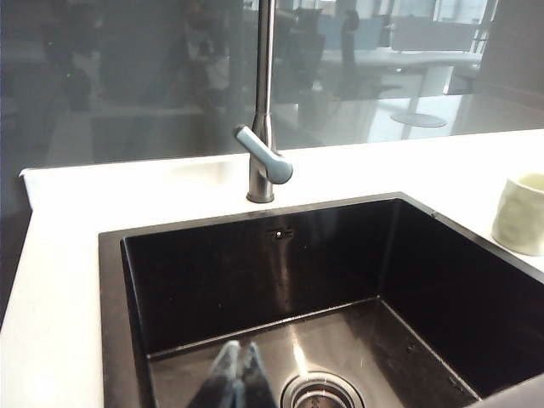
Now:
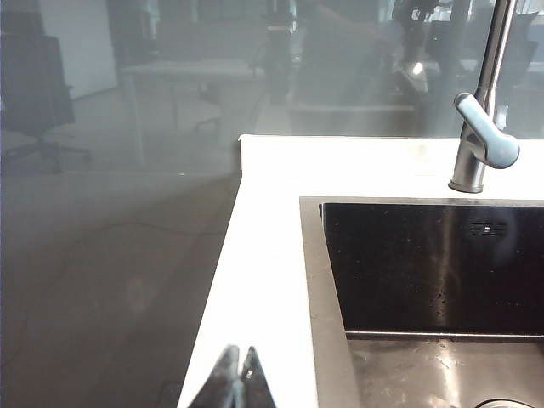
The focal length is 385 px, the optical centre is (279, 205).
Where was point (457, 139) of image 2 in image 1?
[248, 155]
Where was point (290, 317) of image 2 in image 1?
[82, 387]
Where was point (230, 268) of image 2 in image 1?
[14, 344]
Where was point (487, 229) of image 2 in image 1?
[279, 233]
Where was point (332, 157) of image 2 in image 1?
[136, 181]
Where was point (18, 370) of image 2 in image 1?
out of view
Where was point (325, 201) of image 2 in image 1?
[127, 235]
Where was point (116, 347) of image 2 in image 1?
out of view
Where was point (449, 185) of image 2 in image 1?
[247, 198]
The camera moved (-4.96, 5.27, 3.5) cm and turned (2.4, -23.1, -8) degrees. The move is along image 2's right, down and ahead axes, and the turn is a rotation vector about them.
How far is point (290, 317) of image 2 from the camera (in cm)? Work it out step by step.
Match in image 1: (82, 387)
Lens distortion: small
With the camera's turn undone = (82, 387) rotated by (-2.4, 23.1, 8) degrees = (229, 368)
Disparity in x = 229 - 290 = -61 px
Pixels from centre = 229 - 279 = -50 px
Depth = (focal length · move right - pixels from centre · move ahead) / disparity = (385 · (-4.96) - (-50) · 3.5) / (-61) = (-1909.6 - (-175)) / (-61) = -1734.6 / (-61) = 28.4 cm
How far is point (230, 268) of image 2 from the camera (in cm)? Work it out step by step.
Match in image 1: (14, 344)
Lens distortion: small
With the camera's turn undone = (14, 344) rotated by (-2.4, 23.1, 8) degrees = (185, 315)
Disparity in y = 315 - 268 = 47 px
Pixels from centre = 315 - 205 = 110 px
Depth = (focal length · move down - pixels from centre · move ahead) / disparity = (385 · 5.27 - 110 · 3.5) / 47 = (2028.95 - 385) / 47 = 1643.95 / 47 = 35.0 cm
